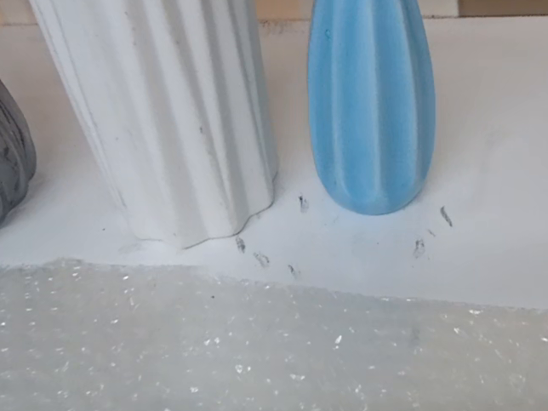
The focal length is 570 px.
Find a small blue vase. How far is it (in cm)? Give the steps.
Location: (369, 47)
Edge pixels: (308, 52), (427, 46)
Size in pixels = √((427 - 308)² + (52 - 46)²) = 119 px
True size ≈ 5.1 cm
Distance = focal length · true size / size in pixels = 570 · 5.1 / 119 = 24.4 cm
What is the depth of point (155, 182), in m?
0.256
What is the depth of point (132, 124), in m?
0.234
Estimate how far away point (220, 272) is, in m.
0.265
